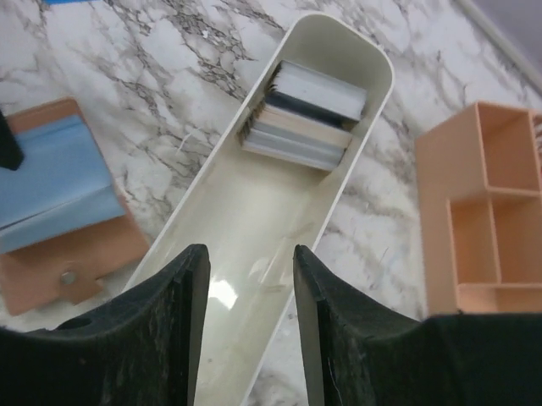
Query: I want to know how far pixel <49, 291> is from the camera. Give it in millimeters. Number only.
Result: 261
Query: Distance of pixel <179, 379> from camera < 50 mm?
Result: nope
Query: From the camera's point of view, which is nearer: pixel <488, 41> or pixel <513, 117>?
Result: pixel <513, 117>
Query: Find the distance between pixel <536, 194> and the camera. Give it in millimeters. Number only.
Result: 327
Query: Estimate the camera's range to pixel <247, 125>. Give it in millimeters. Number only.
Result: 318
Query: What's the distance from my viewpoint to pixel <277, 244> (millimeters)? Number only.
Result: 342
